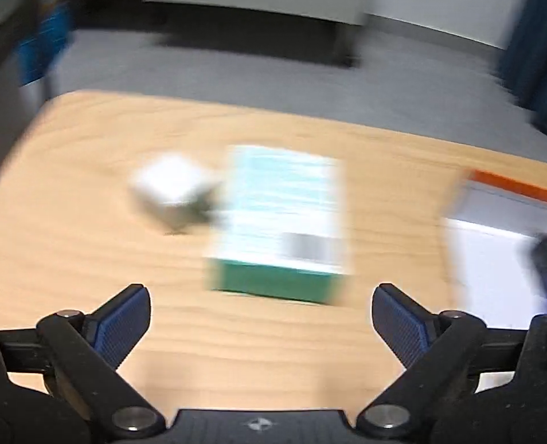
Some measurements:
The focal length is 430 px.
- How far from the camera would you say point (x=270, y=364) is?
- about 8.7 inches
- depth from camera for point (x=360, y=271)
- about 10.9 inches
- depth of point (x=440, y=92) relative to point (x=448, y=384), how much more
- about 50.4 inches
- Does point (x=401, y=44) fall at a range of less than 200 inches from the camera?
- yes
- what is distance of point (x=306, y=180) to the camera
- about 10.9 inches
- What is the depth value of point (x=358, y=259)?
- about 11.1 inches
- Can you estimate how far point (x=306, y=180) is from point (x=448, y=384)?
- about 8.5 inches
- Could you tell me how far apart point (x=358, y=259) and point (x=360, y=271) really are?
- about 0.4 inches
